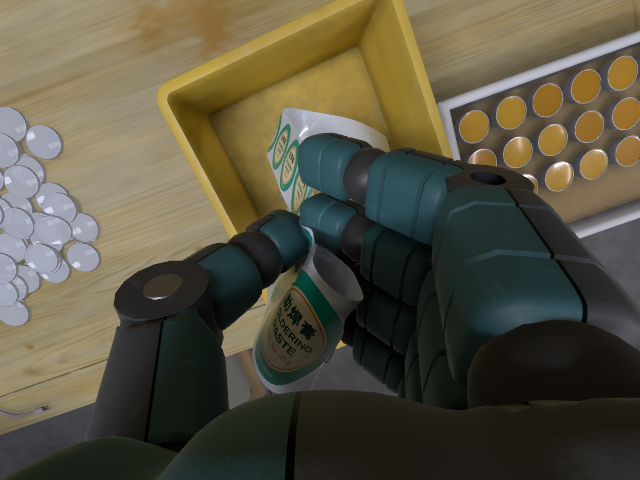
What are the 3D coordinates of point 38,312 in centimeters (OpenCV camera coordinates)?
(-52.6, 13.6, 60.6)

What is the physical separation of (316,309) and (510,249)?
2.65 inches

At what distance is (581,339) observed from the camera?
0.153 feet

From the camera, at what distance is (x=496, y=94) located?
0.549 metres

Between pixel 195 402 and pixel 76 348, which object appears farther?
pixel 76 348

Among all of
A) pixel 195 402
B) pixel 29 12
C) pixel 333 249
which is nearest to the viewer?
pixel 195 402

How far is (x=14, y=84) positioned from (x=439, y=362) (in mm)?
722

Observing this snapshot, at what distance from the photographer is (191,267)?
0.124 m

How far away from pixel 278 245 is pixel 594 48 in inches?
24.70

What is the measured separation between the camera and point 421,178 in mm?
100

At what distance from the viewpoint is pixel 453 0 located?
523 millimetres

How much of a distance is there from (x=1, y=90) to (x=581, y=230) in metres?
0.987

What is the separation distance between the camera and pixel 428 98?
0.387 m

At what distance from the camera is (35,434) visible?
1529mm

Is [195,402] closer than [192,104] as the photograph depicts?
Yes

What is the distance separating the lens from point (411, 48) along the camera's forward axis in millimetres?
372

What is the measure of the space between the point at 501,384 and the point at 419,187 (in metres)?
0.065

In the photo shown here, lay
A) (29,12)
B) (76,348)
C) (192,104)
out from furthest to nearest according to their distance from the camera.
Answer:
(76,348), (29,12), (192,104)

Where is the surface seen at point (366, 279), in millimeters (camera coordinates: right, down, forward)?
(19, 17, 136)

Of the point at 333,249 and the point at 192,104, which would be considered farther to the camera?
the point at 192,104

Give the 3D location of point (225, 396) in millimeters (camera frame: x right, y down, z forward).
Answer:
(-27, 45, 94)

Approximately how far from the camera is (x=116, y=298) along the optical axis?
0.359 ft

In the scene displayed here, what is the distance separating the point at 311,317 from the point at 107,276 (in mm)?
622
